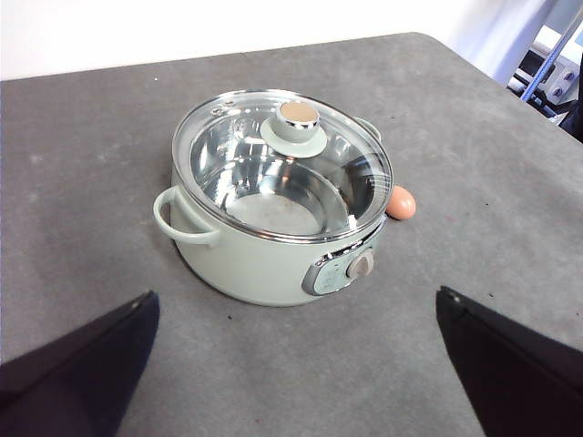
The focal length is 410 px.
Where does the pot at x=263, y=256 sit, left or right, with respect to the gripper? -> left
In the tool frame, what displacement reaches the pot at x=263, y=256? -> left: 3.2 cm, down: 9.6 cm, forward: 23.4 cm
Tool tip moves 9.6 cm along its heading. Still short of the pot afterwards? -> yes
